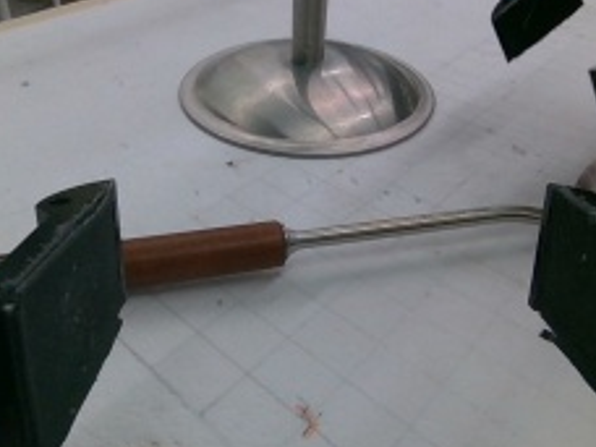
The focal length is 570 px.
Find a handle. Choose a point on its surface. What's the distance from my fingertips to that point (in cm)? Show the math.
Where the fingertips would meet: pixel (320, 226), depth ≈ 11.4 cm
Handle: pixel (168, 260), depth ≈ 20.4 cm
Forward = object depth - fingertip depth = 20.4 - 11.4 = 9.0 cm
Right of the fingertips ≈ -4.7 cm
Down from the fingertips ≈ 1.8 cm
Distance = √(forward² + right² + down²) = √(9.0² + (-4.7)² + 1.8²) = 10.3 cm
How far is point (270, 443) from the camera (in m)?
0.163
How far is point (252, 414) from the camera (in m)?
0.171
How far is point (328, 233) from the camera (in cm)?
22.5
